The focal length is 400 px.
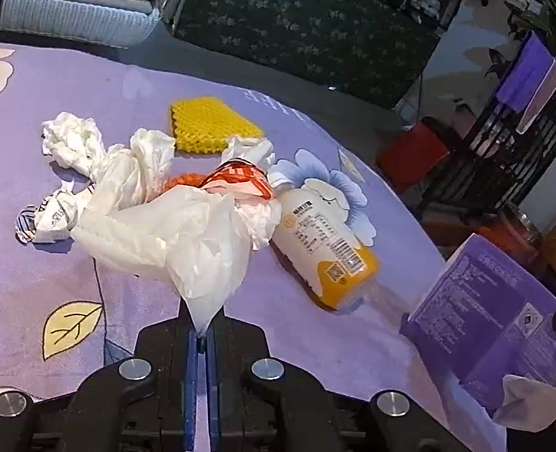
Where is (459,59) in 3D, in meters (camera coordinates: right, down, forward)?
(1.434, -1.206, 2.648)

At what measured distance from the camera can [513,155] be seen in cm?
190.5

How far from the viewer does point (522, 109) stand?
5.009ft

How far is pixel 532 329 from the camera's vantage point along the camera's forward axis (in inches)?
10.16

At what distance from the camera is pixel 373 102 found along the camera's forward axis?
9.615 feet

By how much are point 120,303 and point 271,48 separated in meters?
2.387

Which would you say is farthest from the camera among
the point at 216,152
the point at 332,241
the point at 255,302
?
the point at 216,152

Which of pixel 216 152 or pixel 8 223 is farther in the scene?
pixel 216 152

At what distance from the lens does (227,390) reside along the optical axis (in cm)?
7.7

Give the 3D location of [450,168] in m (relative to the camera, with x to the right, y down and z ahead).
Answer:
(0.805, -0.245, 1.724)

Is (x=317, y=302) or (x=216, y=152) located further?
(x=216, y=152)

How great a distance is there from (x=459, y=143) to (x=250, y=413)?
181.5 cm

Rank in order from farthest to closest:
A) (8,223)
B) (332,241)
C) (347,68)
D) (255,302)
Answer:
(347,68) → (332,241) → (255,302) → (8,223)

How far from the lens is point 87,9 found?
107.1 centimetres

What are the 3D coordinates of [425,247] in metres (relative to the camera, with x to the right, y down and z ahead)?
(0.195, 0.030, 0.500)

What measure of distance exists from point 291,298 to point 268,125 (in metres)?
0.263

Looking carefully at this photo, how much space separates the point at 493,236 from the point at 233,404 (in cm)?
215.7

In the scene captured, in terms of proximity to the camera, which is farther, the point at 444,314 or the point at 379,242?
the point at 379,242

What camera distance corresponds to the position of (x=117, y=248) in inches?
4.63

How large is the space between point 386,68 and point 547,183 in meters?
1.430

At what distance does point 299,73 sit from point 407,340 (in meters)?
2.447

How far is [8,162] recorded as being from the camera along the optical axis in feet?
0.896

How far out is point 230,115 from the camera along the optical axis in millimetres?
445
